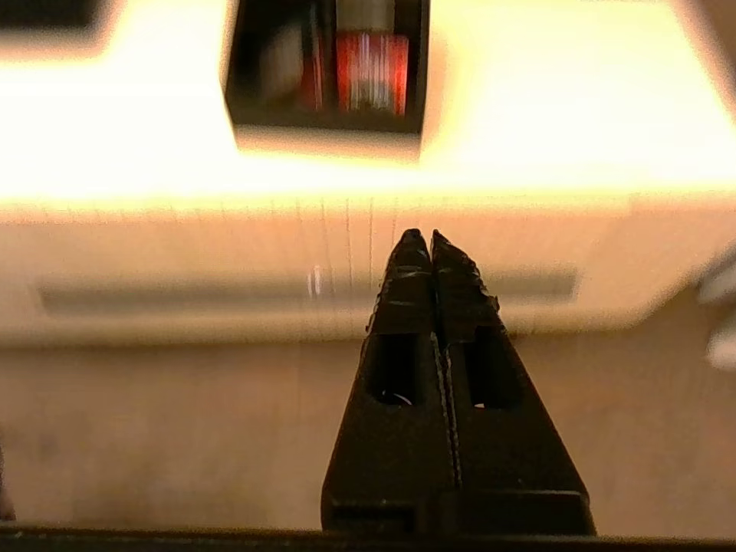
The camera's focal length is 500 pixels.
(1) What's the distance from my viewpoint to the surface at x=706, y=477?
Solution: approx. 27.4 in
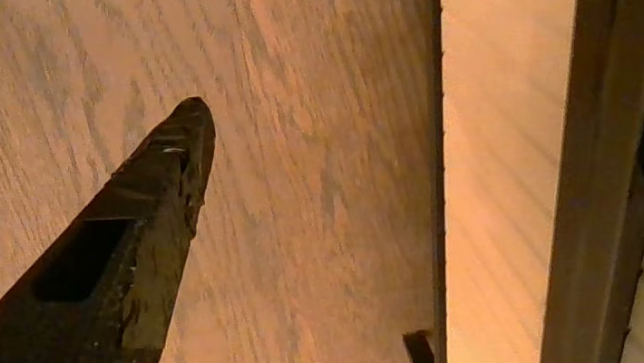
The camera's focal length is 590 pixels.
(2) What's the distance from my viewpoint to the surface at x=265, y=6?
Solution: approx. 14.2 in
